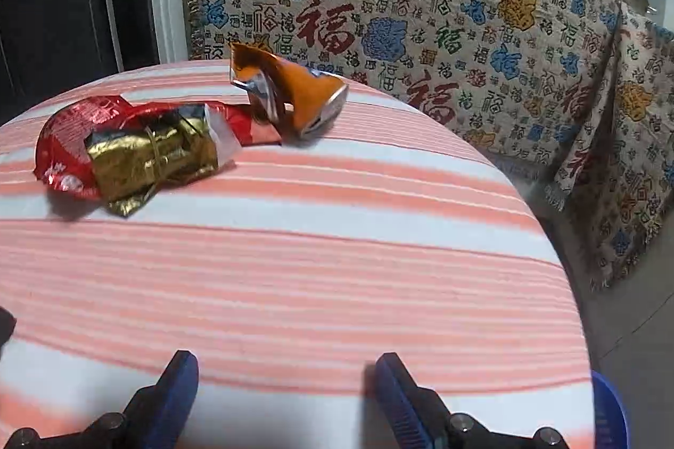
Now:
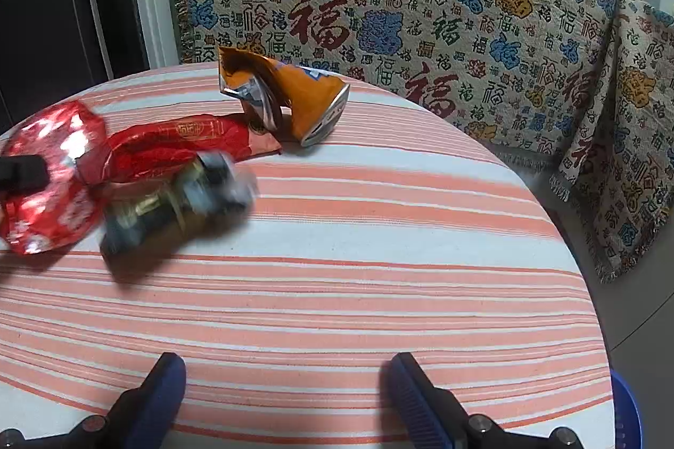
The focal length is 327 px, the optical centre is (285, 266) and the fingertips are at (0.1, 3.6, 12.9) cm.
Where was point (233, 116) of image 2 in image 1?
[240, 107]
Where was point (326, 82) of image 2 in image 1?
[326, 80]
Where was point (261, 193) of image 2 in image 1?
[261, 177]
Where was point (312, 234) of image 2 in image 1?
[305, 212]
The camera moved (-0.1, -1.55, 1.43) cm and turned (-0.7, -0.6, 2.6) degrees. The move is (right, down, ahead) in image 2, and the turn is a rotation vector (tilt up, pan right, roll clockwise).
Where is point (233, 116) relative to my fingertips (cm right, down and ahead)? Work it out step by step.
In image 1: (240, 107)
Lens distortion: too large to triangulate
Depth by eye ~ 19.1 cm
Right of the camera ~ -3.3 cm
Down from the camera ~ -9.5 cm
Offset = (right, down, depth) - fingertips = (-3.3, -9.5, 19.1) - (0.1, 3.6, 12.9) = (-3.4, -13.1, 6.2) cm
Is that point where the fingertips would close? no
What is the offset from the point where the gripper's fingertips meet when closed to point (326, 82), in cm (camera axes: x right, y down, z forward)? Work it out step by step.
In image 1: (326, 80)
Lens distortion: too large to triangulate
Depth by eye ~ 17.2 cm
Right of the camera ~ 2.5 cm
Down from the camera ~ -11.0 cm
Offset = (right, down, depth) - fingertips = (2.5, -11.0, 17.2) - (0.1, 3.6, 12.9) = (2.4, -14.6, 4.3) cm
Is that point where the fingertips would close? no
